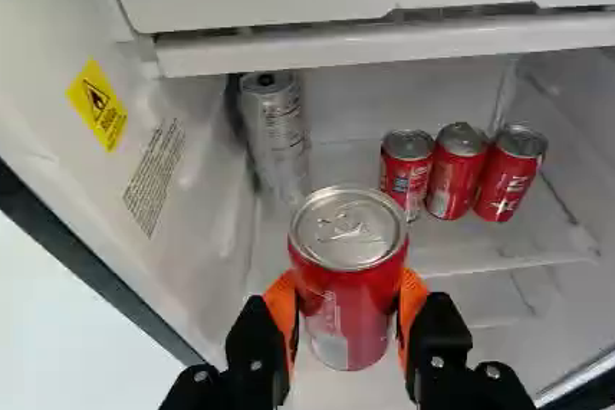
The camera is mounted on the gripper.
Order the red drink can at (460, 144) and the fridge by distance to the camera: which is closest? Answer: The fridge
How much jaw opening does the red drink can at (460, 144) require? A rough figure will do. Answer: Around 5 cm
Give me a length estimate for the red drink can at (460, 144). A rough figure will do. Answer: Around 11 cm
